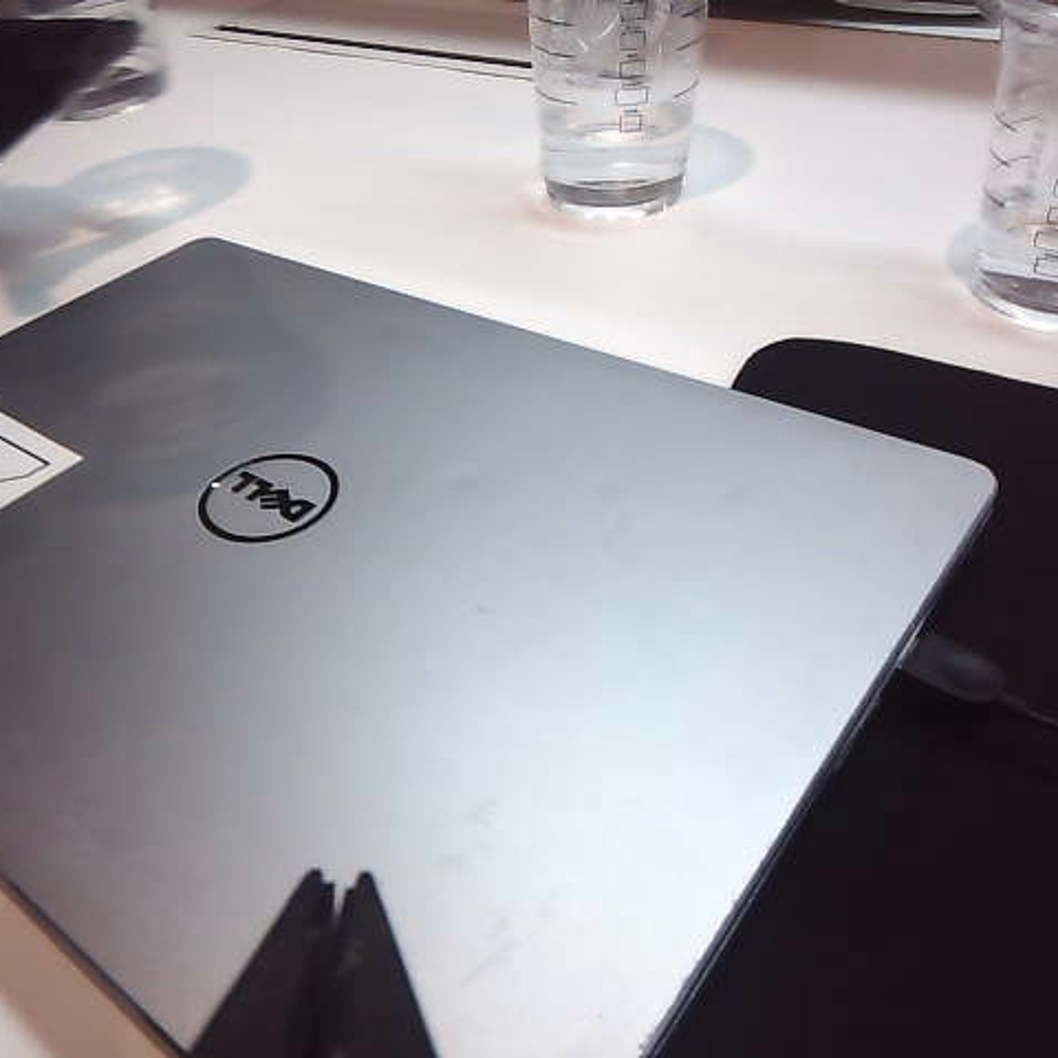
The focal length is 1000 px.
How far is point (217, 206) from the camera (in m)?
0.50
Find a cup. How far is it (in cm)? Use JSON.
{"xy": [613, 60], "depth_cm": 40.8}
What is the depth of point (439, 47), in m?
0.68
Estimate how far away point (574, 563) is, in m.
0.25
